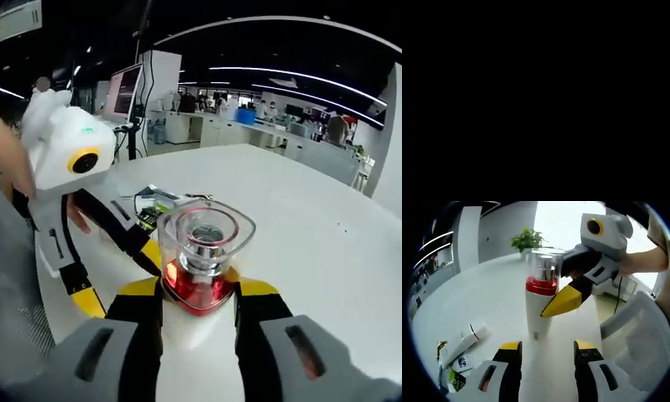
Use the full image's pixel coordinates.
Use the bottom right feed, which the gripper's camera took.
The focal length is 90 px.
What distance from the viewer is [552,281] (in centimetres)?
9.6

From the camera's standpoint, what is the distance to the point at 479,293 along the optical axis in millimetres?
292

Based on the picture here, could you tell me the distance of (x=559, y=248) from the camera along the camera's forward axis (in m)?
1.774

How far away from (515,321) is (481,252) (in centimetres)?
330.2

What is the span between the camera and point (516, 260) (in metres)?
0.798

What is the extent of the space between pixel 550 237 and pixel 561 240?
0.271 metres

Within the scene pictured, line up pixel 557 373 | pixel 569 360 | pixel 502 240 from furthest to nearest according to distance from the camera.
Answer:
pixel 502 240, pixel 569 360, pixel 557 373

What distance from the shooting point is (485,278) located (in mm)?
416

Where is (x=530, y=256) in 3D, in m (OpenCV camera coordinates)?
(-0.015, -0.051, 0.084)

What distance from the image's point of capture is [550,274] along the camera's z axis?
90 millimetres

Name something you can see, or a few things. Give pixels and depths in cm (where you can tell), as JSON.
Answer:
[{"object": "white tube", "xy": [465, 341]}, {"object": "table", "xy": [490, 295], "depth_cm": 28.8}, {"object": "chair", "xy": [641, 339]}, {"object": "bottle", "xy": [542, 295], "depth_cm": 9.8}]

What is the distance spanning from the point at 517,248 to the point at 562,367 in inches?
36.27

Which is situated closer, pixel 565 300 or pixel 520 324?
pixel 565 300

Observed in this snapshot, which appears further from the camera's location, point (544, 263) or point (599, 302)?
point (599, 302)

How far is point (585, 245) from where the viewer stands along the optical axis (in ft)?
0.393

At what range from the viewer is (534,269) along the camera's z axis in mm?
88

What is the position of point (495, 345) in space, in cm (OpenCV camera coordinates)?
(-10.3, 8.7, 15.1)

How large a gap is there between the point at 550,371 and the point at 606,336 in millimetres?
191
